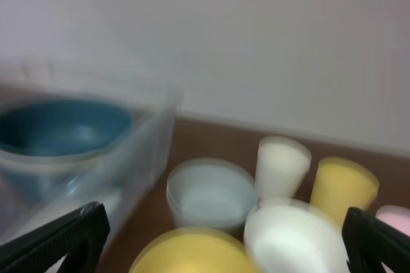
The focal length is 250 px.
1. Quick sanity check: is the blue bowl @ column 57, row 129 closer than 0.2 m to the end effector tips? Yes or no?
no
